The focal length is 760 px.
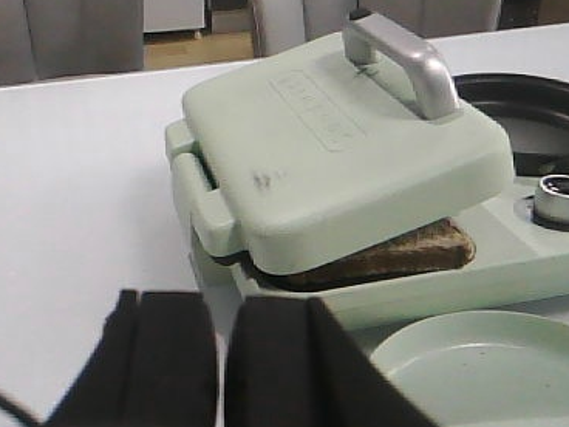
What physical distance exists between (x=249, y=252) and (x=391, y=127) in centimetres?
12.0

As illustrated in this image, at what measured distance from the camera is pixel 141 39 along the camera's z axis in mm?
1722

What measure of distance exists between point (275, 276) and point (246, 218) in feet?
0.129

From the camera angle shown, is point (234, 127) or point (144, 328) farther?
point (234, 127)

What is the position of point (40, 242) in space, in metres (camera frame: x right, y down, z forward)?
(-0.195, 0.023, 0.598)

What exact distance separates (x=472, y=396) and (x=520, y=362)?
4.5cm

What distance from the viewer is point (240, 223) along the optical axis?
451 millimetres

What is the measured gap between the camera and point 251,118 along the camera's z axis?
1.776ft

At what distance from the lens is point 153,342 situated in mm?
98

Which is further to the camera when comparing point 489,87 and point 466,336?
point 489,87

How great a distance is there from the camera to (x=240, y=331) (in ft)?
0.349

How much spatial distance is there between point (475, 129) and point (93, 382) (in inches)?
15.55

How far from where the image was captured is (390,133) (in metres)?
0.472

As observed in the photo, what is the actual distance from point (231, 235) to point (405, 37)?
0.176 meters

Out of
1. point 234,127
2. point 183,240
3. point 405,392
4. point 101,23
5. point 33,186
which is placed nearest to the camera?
point 405,392

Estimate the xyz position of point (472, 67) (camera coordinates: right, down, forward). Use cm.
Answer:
(22.9, -17.9, 94.1)

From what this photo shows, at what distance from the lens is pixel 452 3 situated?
1.428 metres

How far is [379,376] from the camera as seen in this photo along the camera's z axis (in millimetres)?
90

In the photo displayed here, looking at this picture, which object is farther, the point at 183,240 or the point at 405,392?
the point at 183,240

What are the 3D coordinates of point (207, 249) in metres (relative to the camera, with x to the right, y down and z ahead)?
(-0.047, 0.022, 0.466)

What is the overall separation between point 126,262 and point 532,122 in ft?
1.183

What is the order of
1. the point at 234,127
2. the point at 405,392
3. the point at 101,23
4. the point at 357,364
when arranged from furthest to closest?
the point at 101,23 > the point at 234,127 > the point at 405,392 > the point at 357,364

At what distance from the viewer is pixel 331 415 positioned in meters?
0.088
